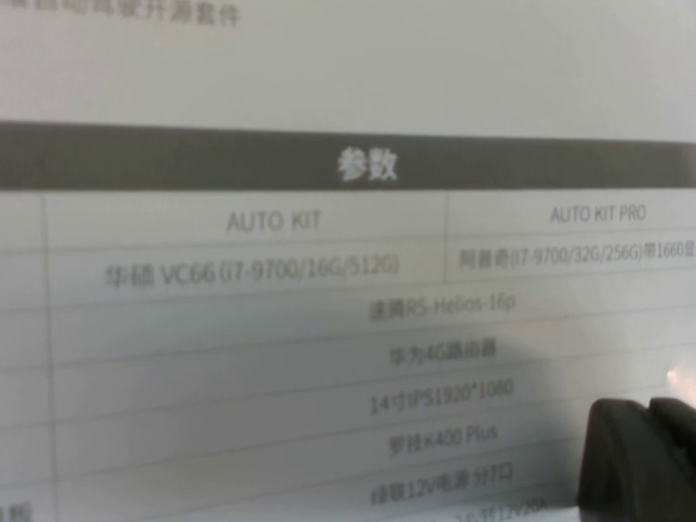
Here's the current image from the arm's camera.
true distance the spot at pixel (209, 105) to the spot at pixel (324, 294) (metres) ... 0.03
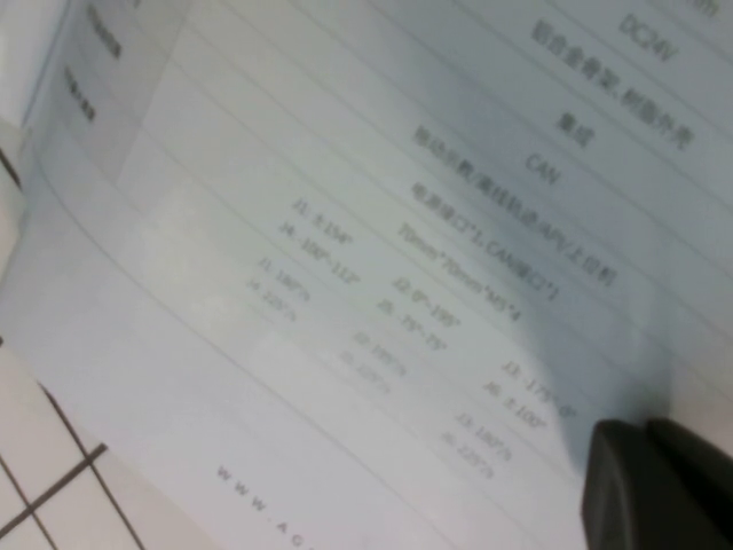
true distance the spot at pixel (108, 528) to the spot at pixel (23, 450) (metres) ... 0.04
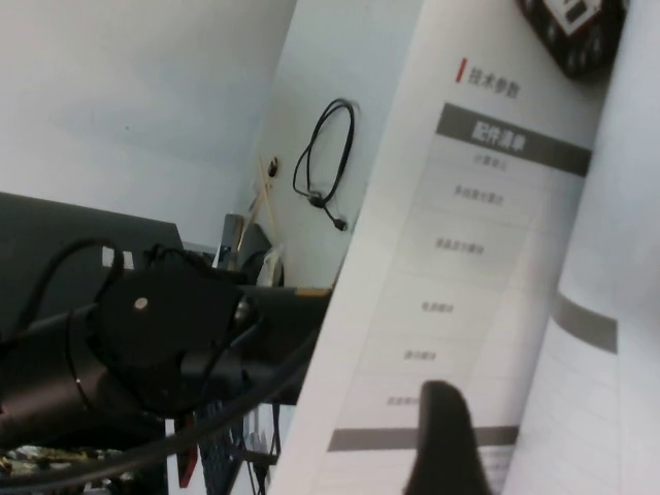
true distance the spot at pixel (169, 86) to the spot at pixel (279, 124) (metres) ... 0.42
